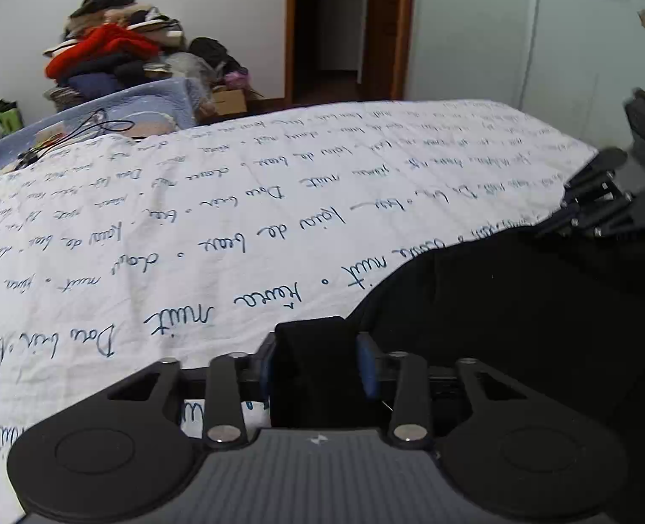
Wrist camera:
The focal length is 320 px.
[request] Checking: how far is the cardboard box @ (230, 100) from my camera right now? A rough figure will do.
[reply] Close to 1962 mm.
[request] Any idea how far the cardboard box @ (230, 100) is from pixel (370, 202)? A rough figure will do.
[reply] They're about 2102 mm apart.
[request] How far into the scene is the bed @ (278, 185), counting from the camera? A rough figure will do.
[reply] Approximately 310 mm.
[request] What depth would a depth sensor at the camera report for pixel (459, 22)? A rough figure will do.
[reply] 1006 mm.
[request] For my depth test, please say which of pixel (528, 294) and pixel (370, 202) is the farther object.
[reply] pixel (370, 202)
